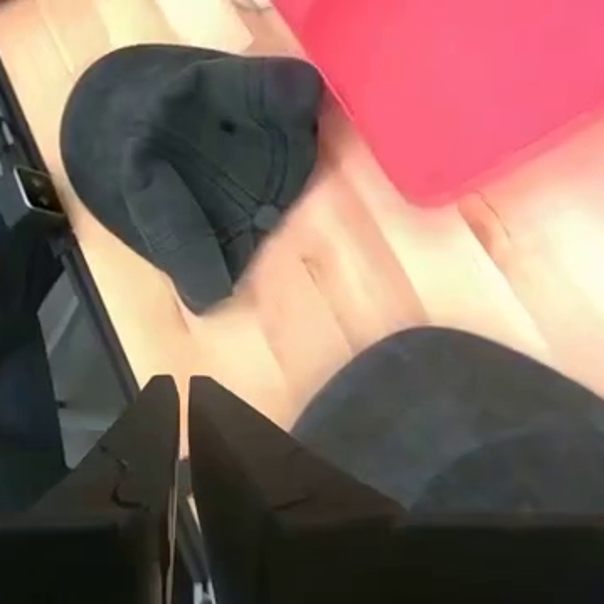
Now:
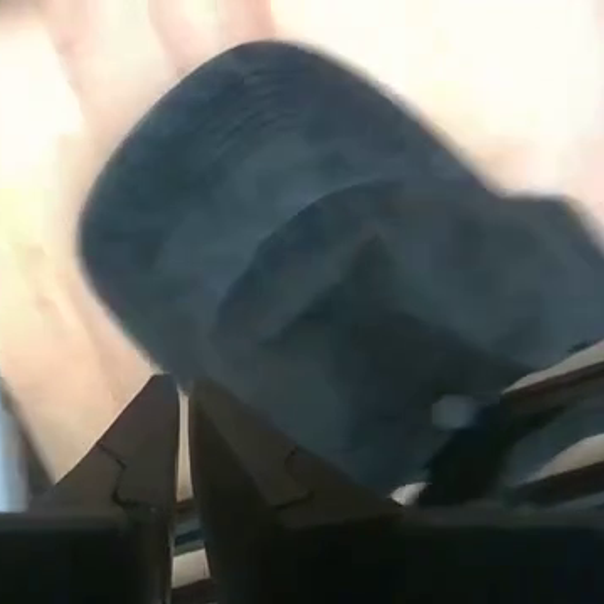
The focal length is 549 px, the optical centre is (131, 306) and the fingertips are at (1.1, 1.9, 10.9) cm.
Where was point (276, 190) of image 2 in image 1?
[434, 441]
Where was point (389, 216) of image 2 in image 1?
[539, 465]
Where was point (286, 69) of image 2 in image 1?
[438, 348]
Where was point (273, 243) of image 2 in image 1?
[437, 482]
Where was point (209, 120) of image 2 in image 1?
[375, 387]
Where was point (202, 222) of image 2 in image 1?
[374, 463]
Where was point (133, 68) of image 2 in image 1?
[320, 347]
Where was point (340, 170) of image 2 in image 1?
[492, 425]
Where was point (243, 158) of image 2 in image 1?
[403, 416]
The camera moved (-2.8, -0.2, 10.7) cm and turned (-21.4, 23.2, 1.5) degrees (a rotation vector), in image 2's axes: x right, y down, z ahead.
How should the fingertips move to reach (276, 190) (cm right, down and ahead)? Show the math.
In image 1: (434, 441)
Lens distortion: small
With the camera's turn undone = (434, 441) rotated by (21.4, -23.2, -1.5) degrees = (182, 222)
Disparity in x = 182 - 276 = -94 px
Pixels from centre = 182 - 131 = 51 px
Depth = (focal length * move right - pixels from centre * move ahead) / disparity = (549 * (-2.8) - 51 * 10.7) / (-94) = (-1537.2 - 545.7) / (-94) = -2082.9 / (-94) = 22.2 cm
Right of the camera = (x - centre x) * depth / focal length = (276 - 131) * 22.2 / 549 = 5.9 cm
Down from the camera = (y - centre y) * depth / focal length = (190 - 306) * 22.2 / 549 = -4.7 cm
From the fingertips = (right, down, depth) - fingertips = (5.9, -4.7, 22.2) - (1.1, 1.9, 10.9) = (4.8, -6.6, 11.3) cm
Between the fingers? no
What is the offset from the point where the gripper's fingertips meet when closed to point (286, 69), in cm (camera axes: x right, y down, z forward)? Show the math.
In image 1: (438, 348)
Lens distortion: small
With the camera's turn undone = (438, 348) rotated by (21.4, -23.2, -1.5) degrees = (192, 138)
Disparity in x = 192 - 286 = -94 px
Pixels from centre = 192 - 131 = 61 px
Depth = (focal length * move right - pixels from centre * move ahead) / disparity = (549 * (-2.8) - 61 * 10.7) / (-94) = (-1537.2 - 652.7) / (-94) = -2189.9 / (-94) = 23.3 cm
Right of the camera = (x - centre x) * depth / focal length = (286 - 131) * 23.3 / 549 = 6.6 cm
Down from the camera = (y - centre y) * depth / focal length = (69 - 306) * 23.3 / 549 = -10.1 cm
From the fingertips = (right, down, depth) - fingertips = (6.6, -10.1, 23.3) - (1.1, 1.9, 10.9) = (5.5, -12.0, 12.4) cm
Between the fingers? no
